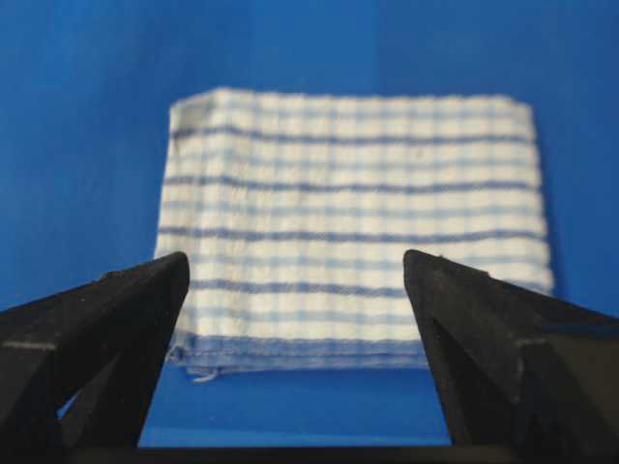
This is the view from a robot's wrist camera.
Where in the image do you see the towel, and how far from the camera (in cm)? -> 354,183, 30.9 centimeters
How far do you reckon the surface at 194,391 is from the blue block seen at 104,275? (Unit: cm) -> I can't find the blue block in this picture.
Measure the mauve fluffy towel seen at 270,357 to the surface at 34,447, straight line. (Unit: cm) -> I can't spot any mauve fluffy towel.
